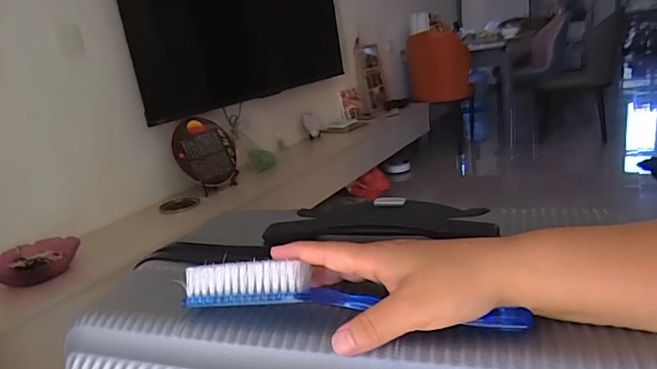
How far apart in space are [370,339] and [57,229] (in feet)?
6.653

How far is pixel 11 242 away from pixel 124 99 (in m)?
0.728

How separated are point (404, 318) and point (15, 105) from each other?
74.10 inches

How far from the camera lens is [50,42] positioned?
177.7cm

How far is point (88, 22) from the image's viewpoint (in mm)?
1991

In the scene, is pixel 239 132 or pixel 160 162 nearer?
pixel 160 162

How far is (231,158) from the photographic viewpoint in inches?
96.33

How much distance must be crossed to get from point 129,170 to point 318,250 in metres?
1.988

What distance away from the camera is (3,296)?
1.458 meters

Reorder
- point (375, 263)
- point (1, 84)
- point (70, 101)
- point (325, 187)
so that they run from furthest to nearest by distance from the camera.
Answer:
point (325, 187) → point (70, 101) → point (1, 84) → point (375, 263)

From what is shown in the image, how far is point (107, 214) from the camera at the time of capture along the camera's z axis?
6.883 feet

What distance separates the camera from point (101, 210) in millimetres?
2083

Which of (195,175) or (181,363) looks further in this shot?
(195,175)

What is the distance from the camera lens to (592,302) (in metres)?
0.283

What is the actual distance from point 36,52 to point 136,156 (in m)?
0.574

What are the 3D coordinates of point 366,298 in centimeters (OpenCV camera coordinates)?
(2.7, 8.0, 33.9)

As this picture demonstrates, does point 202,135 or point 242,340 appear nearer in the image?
point 242,340

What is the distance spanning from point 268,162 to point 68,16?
1139mm

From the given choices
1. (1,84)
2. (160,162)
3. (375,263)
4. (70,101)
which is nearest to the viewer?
(375,263)

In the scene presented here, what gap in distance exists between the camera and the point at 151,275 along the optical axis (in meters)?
0.465

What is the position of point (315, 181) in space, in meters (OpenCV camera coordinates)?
(-0.073, -0.015, 2.656)

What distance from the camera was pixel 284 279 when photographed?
0.338 meters

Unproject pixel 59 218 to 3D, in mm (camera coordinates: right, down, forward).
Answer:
(-1101, 139, 1962)
